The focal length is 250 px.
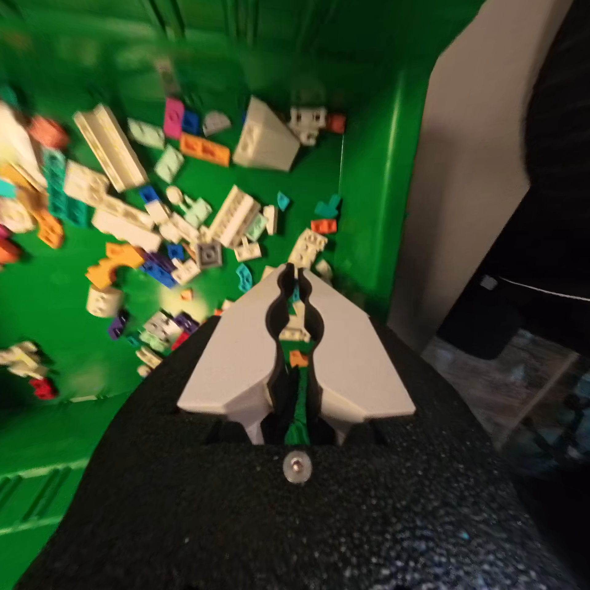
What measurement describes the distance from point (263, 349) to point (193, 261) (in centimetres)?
10.1

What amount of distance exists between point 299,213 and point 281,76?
0.07 meters

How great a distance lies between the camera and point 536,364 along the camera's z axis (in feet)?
5.30

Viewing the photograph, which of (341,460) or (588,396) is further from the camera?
(588,396)

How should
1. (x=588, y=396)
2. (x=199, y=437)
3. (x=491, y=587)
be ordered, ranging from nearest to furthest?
(x=491, y=587) < (x=199, y=437) < (x=588, y=396)

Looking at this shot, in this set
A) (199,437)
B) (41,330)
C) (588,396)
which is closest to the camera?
(199,437)

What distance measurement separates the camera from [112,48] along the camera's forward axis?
0.09 metres

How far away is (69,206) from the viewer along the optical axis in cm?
13.3

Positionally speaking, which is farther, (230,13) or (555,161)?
(555,161)

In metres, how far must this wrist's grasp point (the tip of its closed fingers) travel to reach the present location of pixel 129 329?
0.12

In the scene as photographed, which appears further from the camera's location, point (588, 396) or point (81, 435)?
point (588, 396)

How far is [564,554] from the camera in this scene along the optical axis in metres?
0.18

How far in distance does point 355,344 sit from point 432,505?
4.5 cm

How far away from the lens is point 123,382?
0.602ft

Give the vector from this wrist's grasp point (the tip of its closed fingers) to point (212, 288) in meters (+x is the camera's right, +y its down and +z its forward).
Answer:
(-0.057, 0.011, 0.019)

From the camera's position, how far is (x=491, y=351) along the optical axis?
1.341 ft

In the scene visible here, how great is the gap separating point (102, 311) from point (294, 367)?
5.43 inches

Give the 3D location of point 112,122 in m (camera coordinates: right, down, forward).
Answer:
(-0.087, -0.082, 0.118)

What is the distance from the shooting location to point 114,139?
0.12m

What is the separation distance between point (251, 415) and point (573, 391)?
9.004ft

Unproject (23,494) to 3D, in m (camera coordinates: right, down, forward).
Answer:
(-0.143, 0.105, 0.130)

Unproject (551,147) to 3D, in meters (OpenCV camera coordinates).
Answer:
(0.175, -0.101, 0.169)

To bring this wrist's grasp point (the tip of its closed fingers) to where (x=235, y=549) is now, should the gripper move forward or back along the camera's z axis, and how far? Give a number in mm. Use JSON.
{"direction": "back", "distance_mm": 112}

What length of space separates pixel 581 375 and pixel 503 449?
76.9cm

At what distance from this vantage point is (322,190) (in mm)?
162

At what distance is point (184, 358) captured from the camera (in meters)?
0.08

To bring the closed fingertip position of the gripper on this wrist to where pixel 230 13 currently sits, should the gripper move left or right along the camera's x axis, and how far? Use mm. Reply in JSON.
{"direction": "left", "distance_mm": 19}
